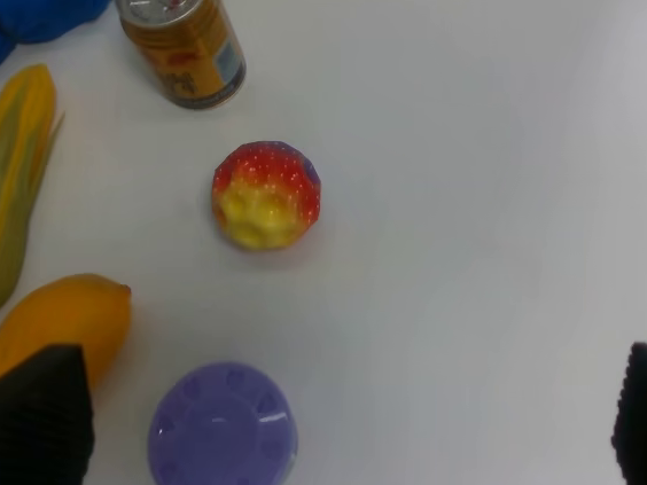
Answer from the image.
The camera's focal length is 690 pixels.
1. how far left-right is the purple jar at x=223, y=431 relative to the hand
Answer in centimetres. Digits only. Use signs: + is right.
-5.9
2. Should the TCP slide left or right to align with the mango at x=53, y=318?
left
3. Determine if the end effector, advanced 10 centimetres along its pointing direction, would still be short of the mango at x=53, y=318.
yes
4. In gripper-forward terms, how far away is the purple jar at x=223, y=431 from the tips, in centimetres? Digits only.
16.8
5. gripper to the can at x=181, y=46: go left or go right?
left
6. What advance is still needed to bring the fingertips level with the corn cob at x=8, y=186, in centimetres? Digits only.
30.9
